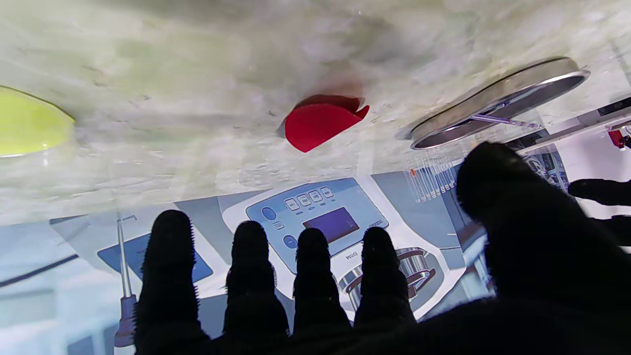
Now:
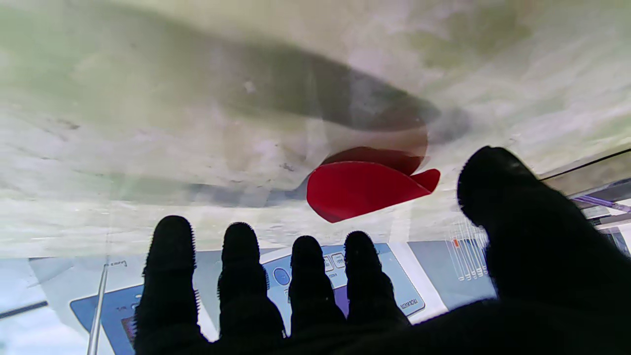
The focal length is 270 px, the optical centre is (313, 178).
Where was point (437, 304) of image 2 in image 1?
[398, 222]
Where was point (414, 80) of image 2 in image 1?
[341, 53]
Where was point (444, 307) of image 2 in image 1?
[405, 226]
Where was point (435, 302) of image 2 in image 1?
[396, 221]
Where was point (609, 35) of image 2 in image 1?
[439, 21]
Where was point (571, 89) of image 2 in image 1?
[435, 48]
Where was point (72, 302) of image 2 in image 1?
[98, 252]
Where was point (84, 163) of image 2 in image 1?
[142, 123]
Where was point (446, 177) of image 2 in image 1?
[380, 111]
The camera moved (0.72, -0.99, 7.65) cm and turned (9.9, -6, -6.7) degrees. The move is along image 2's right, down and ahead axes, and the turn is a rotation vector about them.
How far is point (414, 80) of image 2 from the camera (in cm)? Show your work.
Match in image 1: (341, 53)
Lens distortion: small
With the camera's turn undone = (341, 53) rotated by (-9.9, 6, 6.7) degrees = (379, 110)
Shift in x = 379 − 414 = -35 px
Pixels from centre = 379 − 313 = 66 px
Depth = (focal length × move right − pixels from centre × move ahead) ÷ shift = (270 × 0.72 − 66 × 7.65) ÷ (-35) = (194.4 − 504.9) ÷ (-35) = -310.5 ÷ (-35) = 8.9 cm
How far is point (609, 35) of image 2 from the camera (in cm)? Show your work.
Match in image 1: (439, 21)
Lens distortion: too large to triangulate
Estimated depth ≈ 7.8 cm
